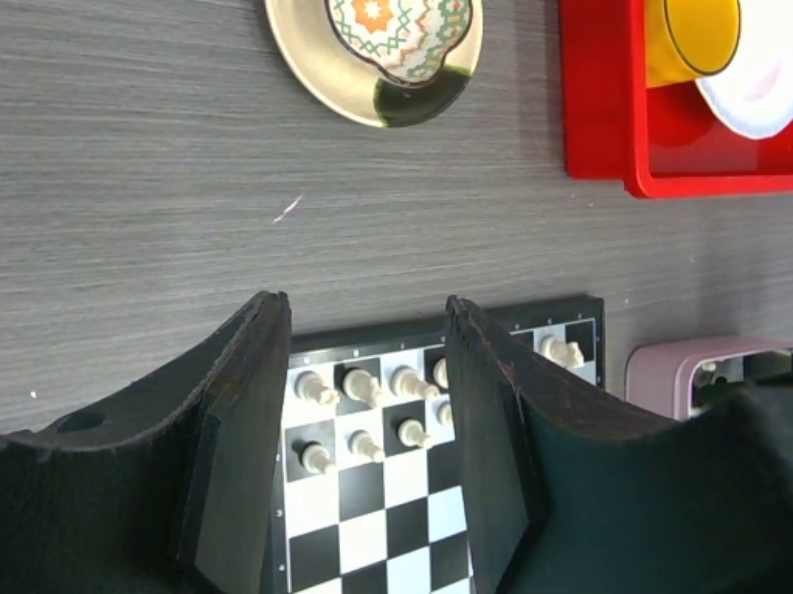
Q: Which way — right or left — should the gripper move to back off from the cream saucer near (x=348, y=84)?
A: right
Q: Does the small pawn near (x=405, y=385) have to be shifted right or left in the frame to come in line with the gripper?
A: left
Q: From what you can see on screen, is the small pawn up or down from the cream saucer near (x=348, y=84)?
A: down
